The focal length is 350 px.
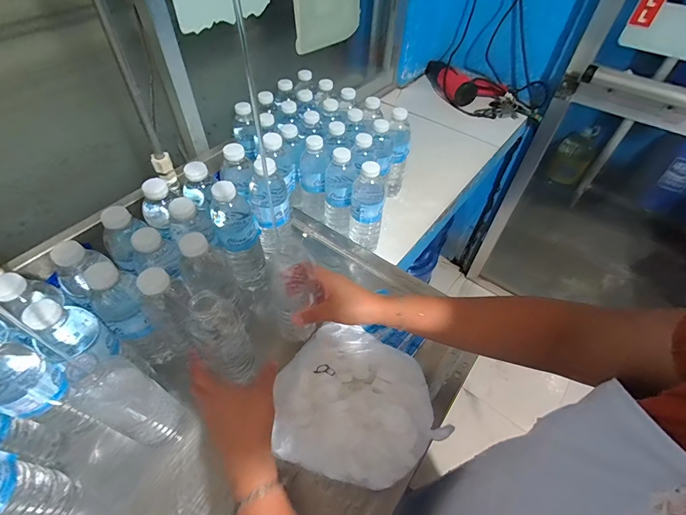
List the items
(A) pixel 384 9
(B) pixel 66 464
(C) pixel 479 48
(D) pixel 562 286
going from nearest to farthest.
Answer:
(B) pixel 66 464, (A) pixel 384 9, (C) pixel 479 48, (D) pixel 562 286

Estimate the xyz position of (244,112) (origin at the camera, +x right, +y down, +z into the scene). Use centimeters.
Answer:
(-19.7, -28.9, 70.0)

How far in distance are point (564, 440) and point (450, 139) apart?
894 millimetres

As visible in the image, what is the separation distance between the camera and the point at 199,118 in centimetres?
67.8

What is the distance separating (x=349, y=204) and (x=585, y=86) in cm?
79.9

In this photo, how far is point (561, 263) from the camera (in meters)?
1.884

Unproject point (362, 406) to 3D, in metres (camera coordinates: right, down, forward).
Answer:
(0.023, 0.181, 0.426)

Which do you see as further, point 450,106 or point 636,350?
point 450,106

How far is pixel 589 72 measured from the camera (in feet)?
3.000

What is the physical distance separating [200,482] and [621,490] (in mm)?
446

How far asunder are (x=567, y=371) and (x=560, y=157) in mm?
2196

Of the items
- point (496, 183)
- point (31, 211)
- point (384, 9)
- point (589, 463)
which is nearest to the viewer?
point (589, 463)

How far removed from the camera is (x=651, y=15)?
2.730 ft

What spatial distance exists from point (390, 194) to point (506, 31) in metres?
0.703

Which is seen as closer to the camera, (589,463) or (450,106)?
(589,463)

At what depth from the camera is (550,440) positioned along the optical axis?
11.33 inches

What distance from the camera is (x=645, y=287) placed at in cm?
177.6

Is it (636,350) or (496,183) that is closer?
(636,350)

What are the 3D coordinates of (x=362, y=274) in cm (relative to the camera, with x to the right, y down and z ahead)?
(3.7, 3.3, 65.8)

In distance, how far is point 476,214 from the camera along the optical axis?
1520 millimetres

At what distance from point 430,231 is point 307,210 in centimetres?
28.9

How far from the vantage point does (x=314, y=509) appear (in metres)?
0.436

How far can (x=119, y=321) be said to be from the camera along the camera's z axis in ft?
1.409
